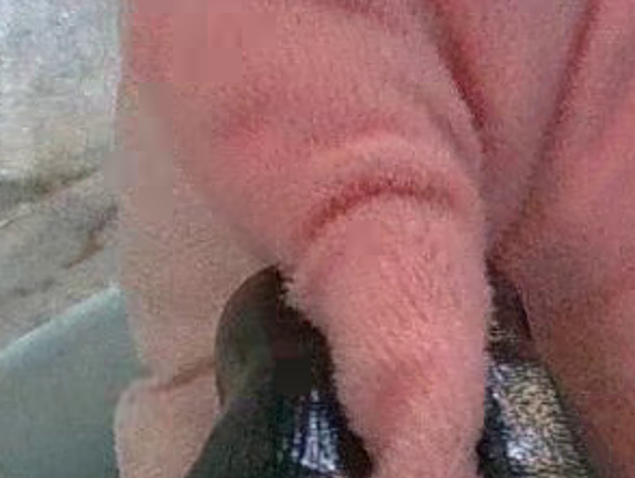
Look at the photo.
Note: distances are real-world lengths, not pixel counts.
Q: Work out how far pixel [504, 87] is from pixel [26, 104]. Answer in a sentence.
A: Taking depth into account, pixel [504, 87] and pixel [26, 104] are 478 millimetres apart.
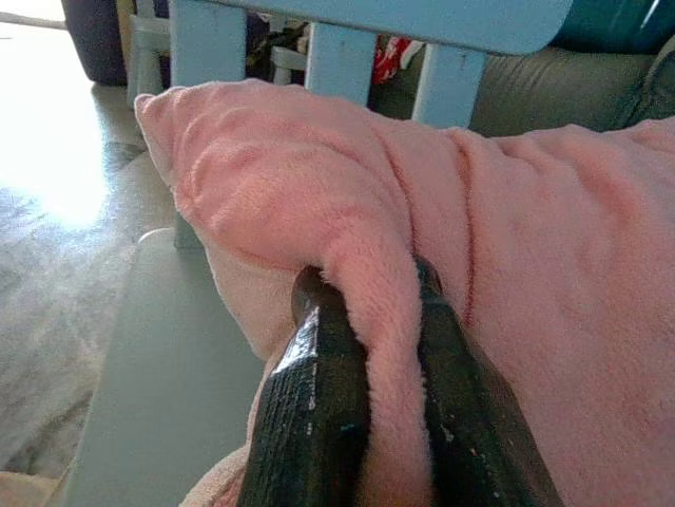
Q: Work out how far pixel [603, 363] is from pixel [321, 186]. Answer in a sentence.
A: Taking depth into account, pixel [603, 363] and pixel [321, 186] are 72 millimetres apart.
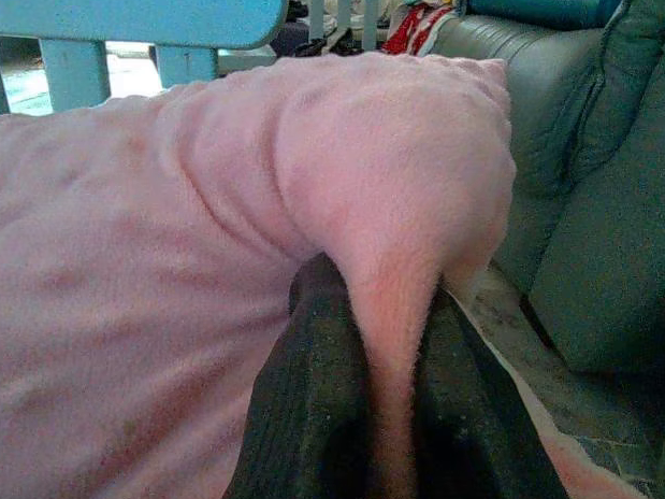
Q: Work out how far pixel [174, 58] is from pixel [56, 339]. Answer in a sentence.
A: Taking depth into account, pixel [174, 58] and pixel [56, 339] are 291 millimetres apart.
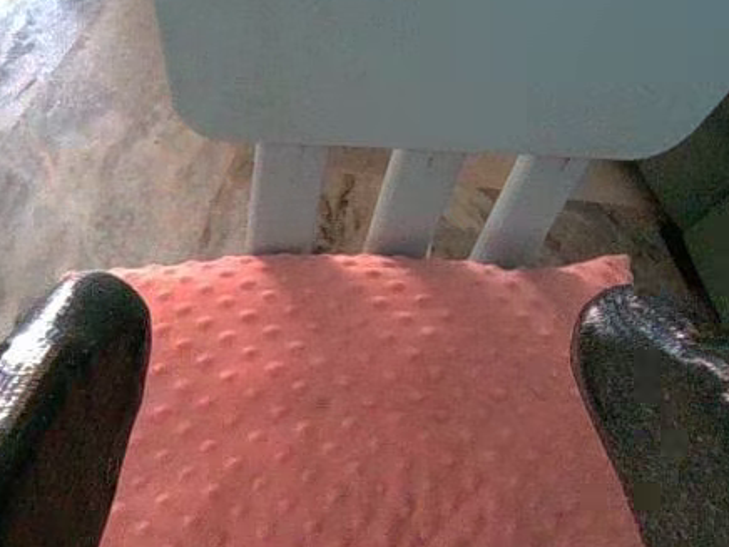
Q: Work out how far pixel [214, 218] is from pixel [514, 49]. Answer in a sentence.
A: Taking depth into account, pixel [214, 218] and pixel [514, 49] are 595 millimetres apart.
